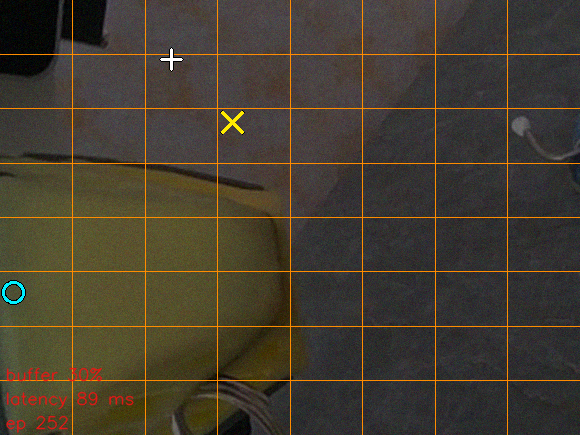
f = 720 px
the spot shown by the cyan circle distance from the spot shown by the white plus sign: 60.7 centimetres.
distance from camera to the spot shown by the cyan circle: 9.5 centimetres.
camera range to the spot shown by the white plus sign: 67.9 centimetres.
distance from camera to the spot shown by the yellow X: 70.8 centimetres.
